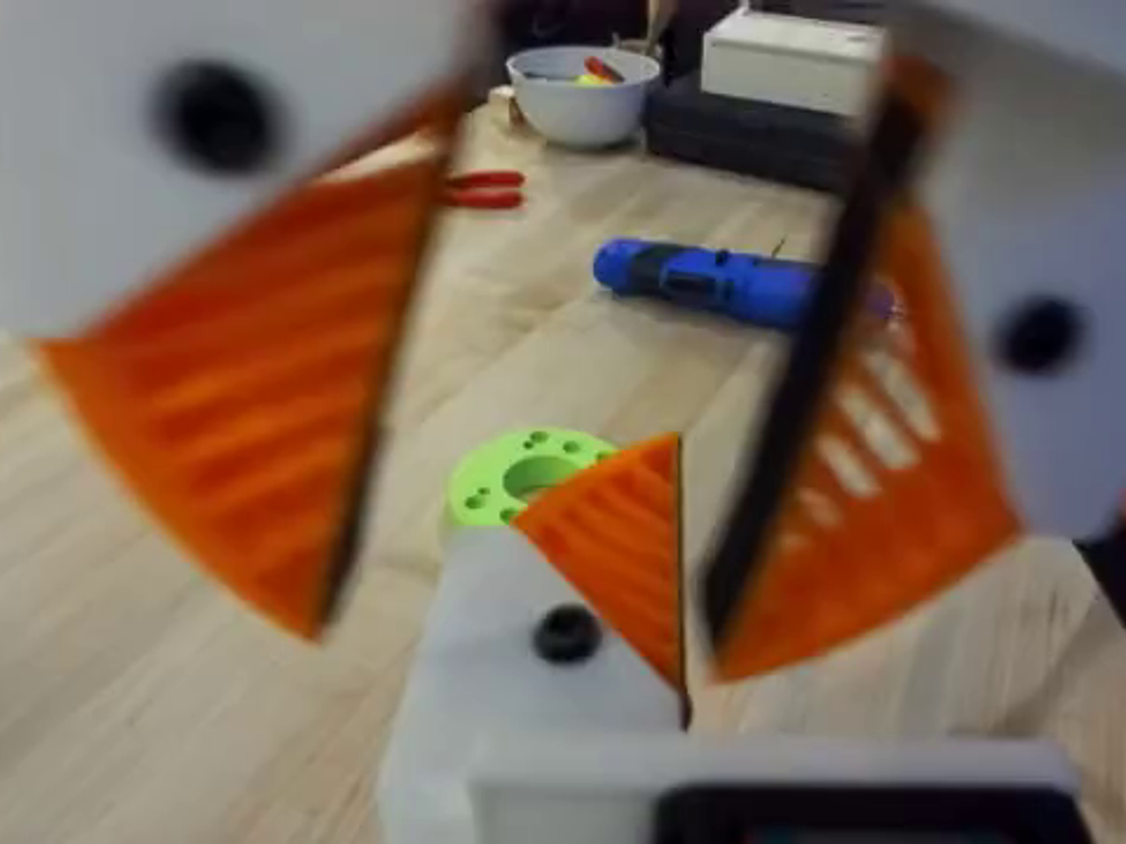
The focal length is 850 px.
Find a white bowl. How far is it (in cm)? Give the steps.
Position in the image: (580, 94)
Opposite edges: (514, 97), (646, 97)
Apparent size = 646 − 514 = 132 px
True size ≈ 12.7 cm
Depth = focal length × true size ÷ apparent size = 850 × 12.7 ÷ 132 = 81.8 cm
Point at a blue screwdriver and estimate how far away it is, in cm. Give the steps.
Position in the image: (714, 277)
Opposite edges: (694, 309), (706, 250)
Apparent size = √((706 − 694)² + (309 − 250)²) = 60 px
True size ≈ 4.1 cm
Depth = focal length × true size ÷ apparent size = 850 × 4.1 ÷ 60 = 58.1 cm
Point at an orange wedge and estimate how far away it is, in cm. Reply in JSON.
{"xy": [620, 540], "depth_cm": 18.4}
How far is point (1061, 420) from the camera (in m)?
0.110
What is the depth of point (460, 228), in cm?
69.5
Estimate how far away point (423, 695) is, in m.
0.153
